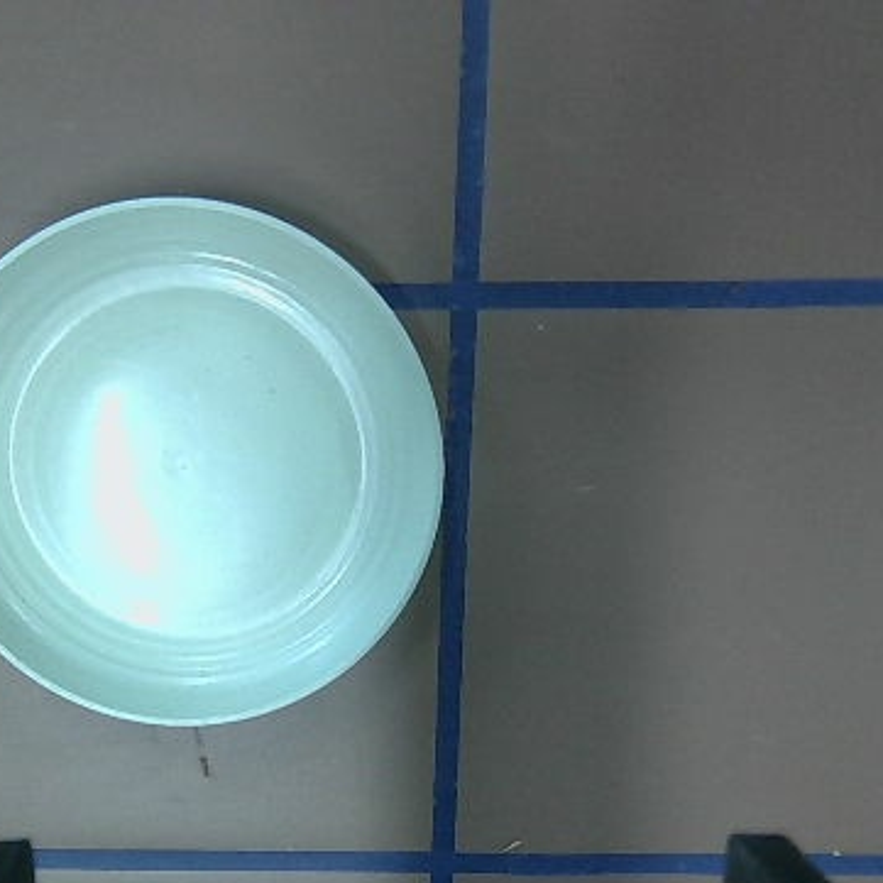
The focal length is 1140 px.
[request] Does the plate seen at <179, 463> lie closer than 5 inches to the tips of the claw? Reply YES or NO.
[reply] NO
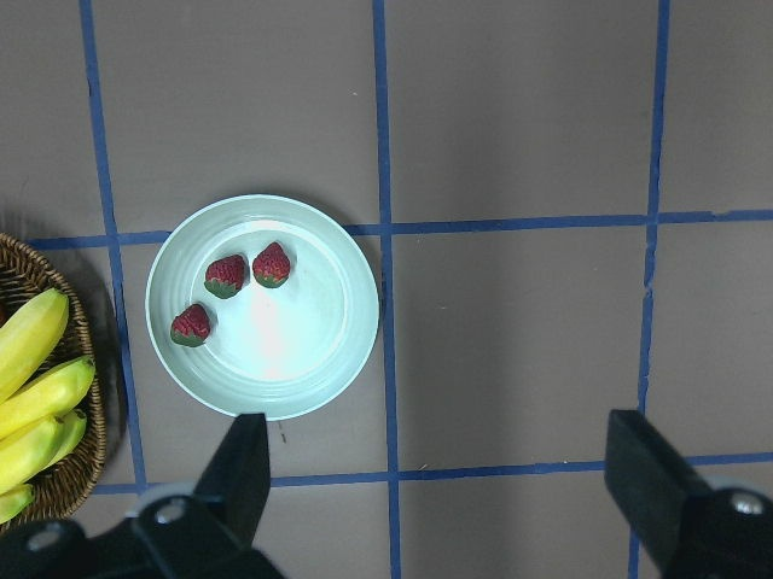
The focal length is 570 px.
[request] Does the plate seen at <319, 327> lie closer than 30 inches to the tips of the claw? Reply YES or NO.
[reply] YES
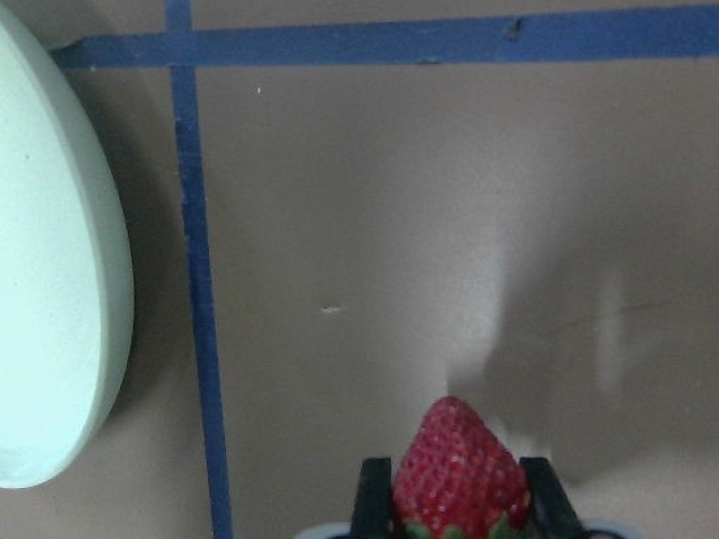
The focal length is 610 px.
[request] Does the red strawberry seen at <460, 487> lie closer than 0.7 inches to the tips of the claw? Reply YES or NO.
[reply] NO
